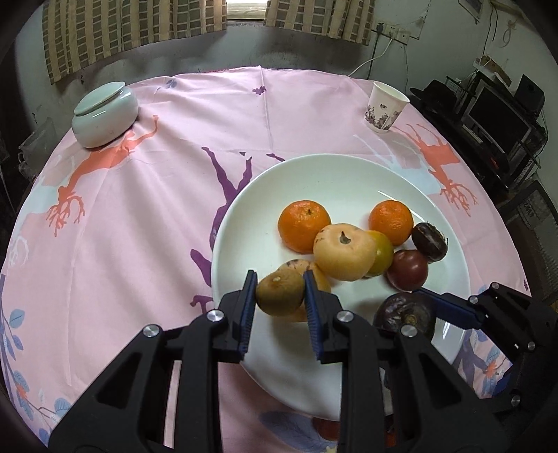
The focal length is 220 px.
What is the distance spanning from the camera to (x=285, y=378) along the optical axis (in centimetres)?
11.7

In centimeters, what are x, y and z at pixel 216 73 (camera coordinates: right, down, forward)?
(-15.5, -36.7, 42.2)

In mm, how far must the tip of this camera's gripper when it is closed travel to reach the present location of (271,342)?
55

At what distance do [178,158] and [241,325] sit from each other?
24.0 centimetres

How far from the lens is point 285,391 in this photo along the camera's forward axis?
0.104m

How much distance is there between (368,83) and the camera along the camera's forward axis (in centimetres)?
48.1

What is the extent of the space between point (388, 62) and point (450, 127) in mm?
470

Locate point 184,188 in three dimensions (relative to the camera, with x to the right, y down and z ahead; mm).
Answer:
(-105, -36, 221)

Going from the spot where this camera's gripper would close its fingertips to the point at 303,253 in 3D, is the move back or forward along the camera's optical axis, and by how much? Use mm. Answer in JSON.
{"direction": "forward", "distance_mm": 52}

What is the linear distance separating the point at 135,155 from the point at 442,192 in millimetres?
457

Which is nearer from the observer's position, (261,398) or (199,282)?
(261,398)

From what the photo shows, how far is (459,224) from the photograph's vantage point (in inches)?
9.12

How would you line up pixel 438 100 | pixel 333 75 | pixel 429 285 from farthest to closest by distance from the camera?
pixel 438 100
pixel 333 75
pixel 429 285

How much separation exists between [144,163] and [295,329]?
0.259 metres

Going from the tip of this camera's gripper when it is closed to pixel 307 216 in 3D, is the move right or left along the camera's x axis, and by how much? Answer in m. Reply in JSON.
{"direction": "right", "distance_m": 0.022}

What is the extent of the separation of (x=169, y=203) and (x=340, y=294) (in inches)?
7.41

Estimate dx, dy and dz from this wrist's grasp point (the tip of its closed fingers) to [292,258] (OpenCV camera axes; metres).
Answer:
(0.012, -0.002, 0.053)

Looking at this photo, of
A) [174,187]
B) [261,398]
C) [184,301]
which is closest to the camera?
[261,398]

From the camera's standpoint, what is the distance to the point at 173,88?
36.8 centimetres

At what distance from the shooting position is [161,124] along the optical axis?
28.1cm

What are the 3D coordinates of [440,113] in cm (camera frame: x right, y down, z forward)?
(83.2, -55.6, 76.1)

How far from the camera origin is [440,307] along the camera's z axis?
101 millimetres

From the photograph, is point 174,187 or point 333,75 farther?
point 333,75

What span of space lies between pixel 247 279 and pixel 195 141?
225mm

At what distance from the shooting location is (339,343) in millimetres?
67

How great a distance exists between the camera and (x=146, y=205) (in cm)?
19.8

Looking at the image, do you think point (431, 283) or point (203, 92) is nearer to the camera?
point (431, 283)
